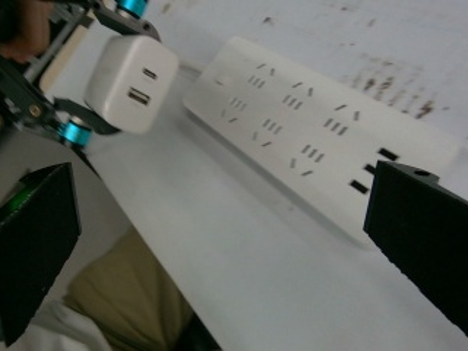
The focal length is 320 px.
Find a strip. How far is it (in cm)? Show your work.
Position in the image: (321, 132)
Edge pixels: (280, 180), (349, 88)
Size in pixels = √((349 - 280)² + (180 - 88)²) = 115 px
Actual size ≈ 8.6 cm
Depth = focal length × actual size / size in pixels = 320 × 8.6 / 115 = 23.9 cm
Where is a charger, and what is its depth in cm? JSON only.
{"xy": [132, 81], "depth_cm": 15.7}
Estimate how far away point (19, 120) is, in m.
0.171
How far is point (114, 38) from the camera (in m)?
0.175
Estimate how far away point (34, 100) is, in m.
0.168
